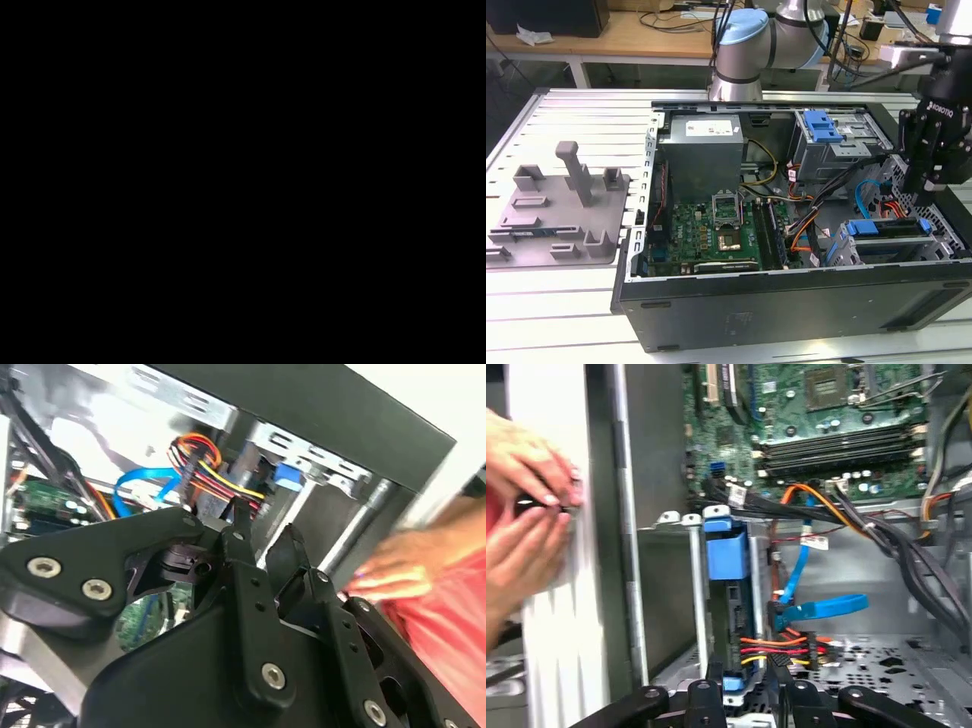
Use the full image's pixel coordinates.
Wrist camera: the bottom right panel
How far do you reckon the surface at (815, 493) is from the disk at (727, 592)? roughly 13.1 centimeters
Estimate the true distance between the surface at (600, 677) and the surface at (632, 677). roughly 25.8 centimeters
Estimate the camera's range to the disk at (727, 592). roughly 20.1 centimeters
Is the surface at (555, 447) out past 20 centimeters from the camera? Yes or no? yes
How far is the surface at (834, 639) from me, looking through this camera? roughly 32.8 centimeters
